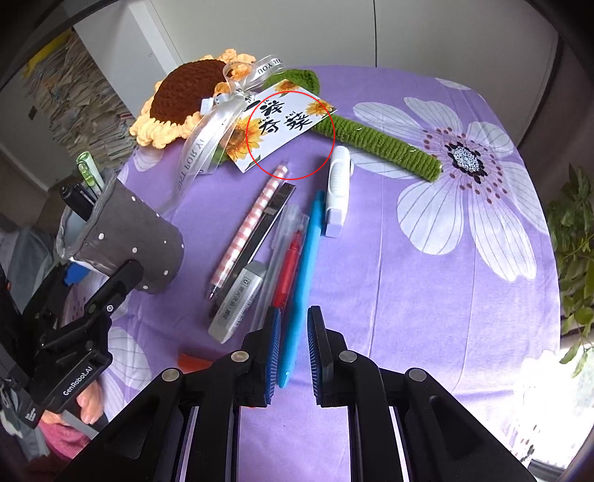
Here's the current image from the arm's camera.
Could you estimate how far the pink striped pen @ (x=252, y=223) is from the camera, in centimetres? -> 17.7
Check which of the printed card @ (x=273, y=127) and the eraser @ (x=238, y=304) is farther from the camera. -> printed card
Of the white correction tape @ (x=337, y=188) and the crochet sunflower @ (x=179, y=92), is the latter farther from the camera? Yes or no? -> Yes.
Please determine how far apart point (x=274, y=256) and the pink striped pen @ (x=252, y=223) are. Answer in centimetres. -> 3.3
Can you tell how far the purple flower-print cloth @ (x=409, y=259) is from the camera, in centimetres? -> 15.1
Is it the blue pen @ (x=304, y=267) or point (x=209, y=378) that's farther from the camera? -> blue pen @ (x=304, y=267)
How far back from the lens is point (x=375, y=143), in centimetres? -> 17.4
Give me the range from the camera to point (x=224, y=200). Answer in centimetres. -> 20.0
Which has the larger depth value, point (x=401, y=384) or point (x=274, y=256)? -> point (x=274, y=256)
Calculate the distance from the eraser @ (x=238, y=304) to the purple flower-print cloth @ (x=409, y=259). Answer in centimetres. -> 12.5
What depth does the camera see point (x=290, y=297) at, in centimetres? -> 15.2
